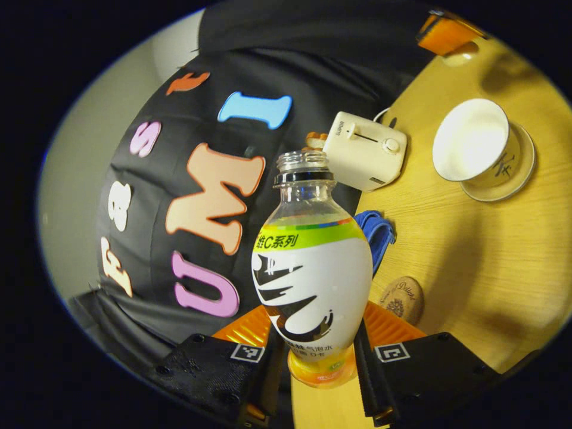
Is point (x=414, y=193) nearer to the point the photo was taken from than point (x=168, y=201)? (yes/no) yes
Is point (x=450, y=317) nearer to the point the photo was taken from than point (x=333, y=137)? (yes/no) yes
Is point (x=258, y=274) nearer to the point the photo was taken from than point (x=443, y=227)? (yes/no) yes
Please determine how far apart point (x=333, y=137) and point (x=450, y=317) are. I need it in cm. 36.4 centimetres
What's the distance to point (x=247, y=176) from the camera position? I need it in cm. 65.0 centimetres
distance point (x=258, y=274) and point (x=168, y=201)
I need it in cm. 73.3 centimetres
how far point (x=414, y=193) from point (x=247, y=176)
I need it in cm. 53.2 centimetres
